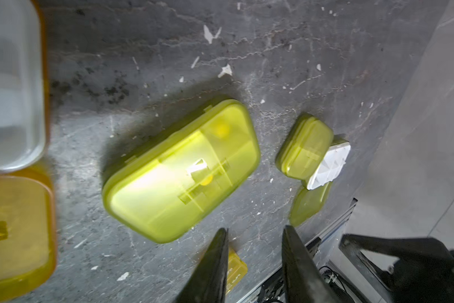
Q1. Is the cross-marked green lid located at [307, 142] left or right of the gripper, and by how much in mm?
A1. right by 57 mm

